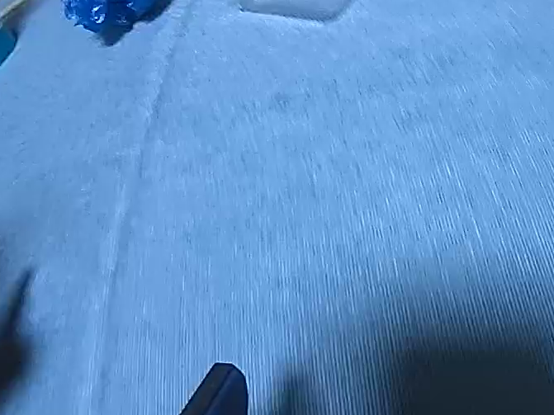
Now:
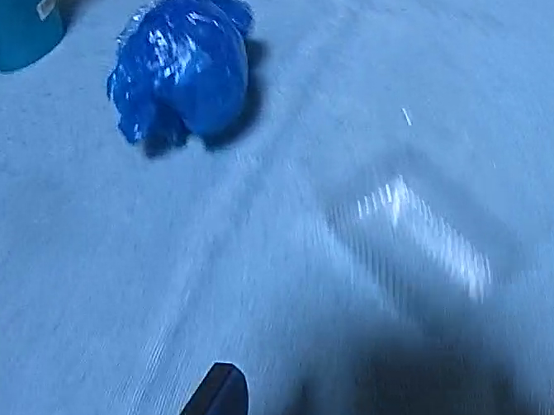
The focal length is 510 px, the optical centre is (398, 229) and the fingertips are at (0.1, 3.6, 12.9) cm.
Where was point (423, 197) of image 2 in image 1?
out of view
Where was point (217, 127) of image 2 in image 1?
[151, 4]
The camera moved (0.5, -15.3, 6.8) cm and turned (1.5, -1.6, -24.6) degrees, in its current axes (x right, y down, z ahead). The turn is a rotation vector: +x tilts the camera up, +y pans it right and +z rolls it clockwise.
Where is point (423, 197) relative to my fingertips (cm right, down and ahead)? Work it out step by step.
Same point in image 1: out of view, so can't triangulate
Depth by eye: about 23.4 cm
Right of the camera = (x - centre x) * depth / focal length = (423 - 398) * 23.4 / 510 = 1.1 cm
Down from the camera = (y - centre y) * depth / focal length = (197 - 229) * 23.4 / 510 = -1.5 cm
From the fingertips = (right, down, depth) - fingertips = (1.1, -1.5, 23.4) - (0.1, 3.6, 12.9) = (1.0, -5.1, 10.5) cm
Is that point where the fingertips would close? no
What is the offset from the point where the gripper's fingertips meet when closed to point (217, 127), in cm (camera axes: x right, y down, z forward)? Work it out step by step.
Same point in image 1: (151, 4)
Lens distortion: too large to triangulate
Depth by eye: about 21.9 cm
Right of the camera: about -8.2 cm
Down from the camera: about -4.7 cm
From the fingertips = (right, down, depth) - fingertips = (-8.2, -4.7, 21.9) - (0.1, 3.6, 12.9) = (-8.3, -8.3, 9.0) cm
Is that point where the fingertips would close? no
